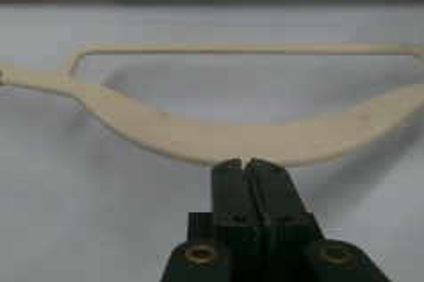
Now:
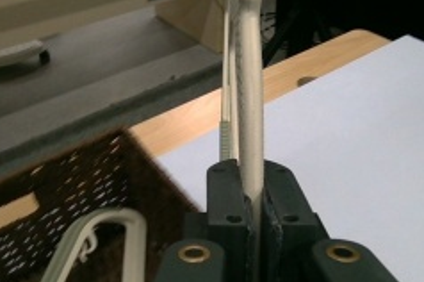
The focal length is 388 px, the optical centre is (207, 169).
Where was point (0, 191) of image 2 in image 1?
out of view
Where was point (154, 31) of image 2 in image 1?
out of view
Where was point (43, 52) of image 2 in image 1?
out of view
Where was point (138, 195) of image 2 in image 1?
out of view
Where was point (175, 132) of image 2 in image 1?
out of view
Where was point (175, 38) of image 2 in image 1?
out of view
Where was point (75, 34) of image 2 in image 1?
out of view
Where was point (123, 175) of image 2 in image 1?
out of view
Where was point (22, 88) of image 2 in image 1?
out of view
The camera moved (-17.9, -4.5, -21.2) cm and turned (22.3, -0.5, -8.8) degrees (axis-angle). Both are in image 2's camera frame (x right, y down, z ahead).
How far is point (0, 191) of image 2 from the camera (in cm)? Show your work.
In image 1: out of view, so can't triangulate
Estimated depth: about 30.5 cm
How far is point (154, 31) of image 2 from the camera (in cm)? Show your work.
In image 1: out of view, so can't triangulate
Estimated depth: about 206.0 cm
